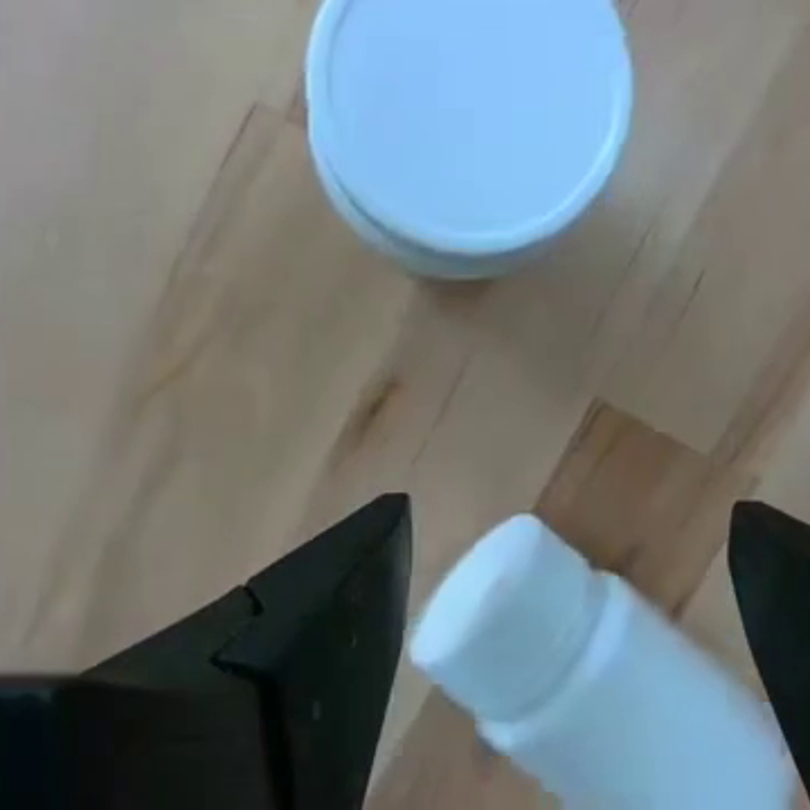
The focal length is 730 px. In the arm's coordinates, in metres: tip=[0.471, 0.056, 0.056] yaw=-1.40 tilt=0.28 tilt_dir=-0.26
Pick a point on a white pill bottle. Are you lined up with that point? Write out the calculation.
White pill bottle: at (579, 662)
Where the gripper would land: (535, 479)
Error right in the image ≈ 0.002 m
Error up in the image ≈ -0.027 m
Image right, in the arm's axes = (cos(yaw), sin(yaw)) = (cos(-1.40), sin(-1.40)) = (0.170, -0.985)
Image up, in the arm's axes = (-sin(yaw), cos(yaw)) = (0.985, 0.170)
Move = error right × image right + error up × image up = 0.002 × (0.170, -0.985) + (-0.027) × (0.985, 0.170) = (-0.026, -0.007) m
New position = tip + move = (0.471, 0.056) + (-0.026, -0.007) = (0.445, 0.049) m
Distance to move = √((-0.026)² + (-0.007)²) = 0.027 m
Lined up (within 0.02 m)? 0.027 ≥ 0.02, so no
